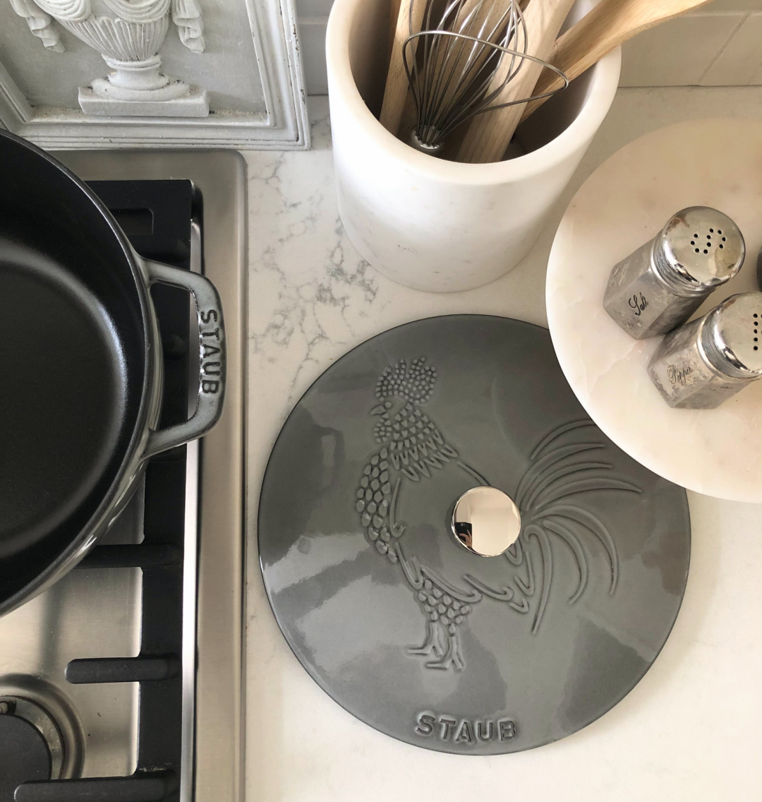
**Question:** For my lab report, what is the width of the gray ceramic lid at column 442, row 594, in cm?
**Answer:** 28 centimeters

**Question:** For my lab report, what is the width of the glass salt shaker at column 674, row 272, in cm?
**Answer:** 4 centimeters

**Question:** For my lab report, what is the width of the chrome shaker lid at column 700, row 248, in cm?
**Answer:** 5 centimeters

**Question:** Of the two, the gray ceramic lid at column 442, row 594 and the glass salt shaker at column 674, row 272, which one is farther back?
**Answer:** the gray ceramic lid

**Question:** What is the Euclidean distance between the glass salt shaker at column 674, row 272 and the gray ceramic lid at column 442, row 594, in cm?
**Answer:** 24 centimeters

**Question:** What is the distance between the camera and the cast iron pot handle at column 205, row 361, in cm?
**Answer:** 44 centimeters

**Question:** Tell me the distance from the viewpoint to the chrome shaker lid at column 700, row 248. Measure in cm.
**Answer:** 41 centimeters

